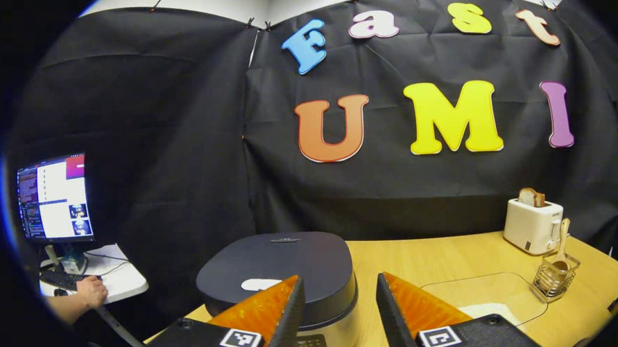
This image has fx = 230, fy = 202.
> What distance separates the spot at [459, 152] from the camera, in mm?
594 millimetres
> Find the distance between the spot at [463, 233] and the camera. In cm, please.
62.7 centimetres
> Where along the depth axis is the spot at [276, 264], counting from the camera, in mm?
254 millimetres
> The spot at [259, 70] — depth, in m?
0.990 metres
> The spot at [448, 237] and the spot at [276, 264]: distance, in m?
0.675 metres
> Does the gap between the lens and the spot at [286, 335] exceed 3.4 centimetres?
yes
